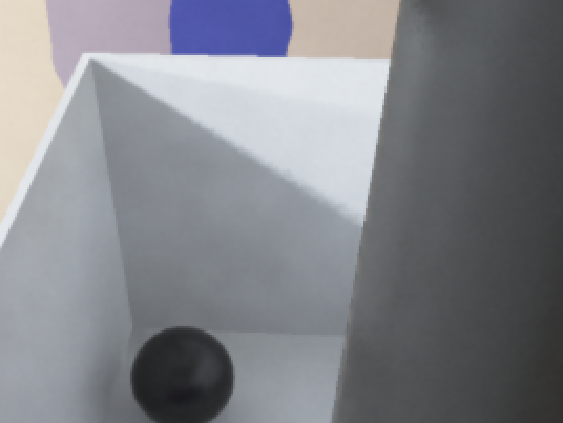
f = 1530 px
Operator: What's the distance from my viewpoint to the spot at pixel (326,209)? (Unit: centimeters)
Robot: 100.4 cm
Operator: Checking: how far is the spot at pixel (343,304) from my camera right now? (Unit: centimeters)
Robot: 104.8 cm
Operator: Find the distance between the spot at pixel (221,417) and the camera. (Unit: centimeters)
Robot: 100.4 cm
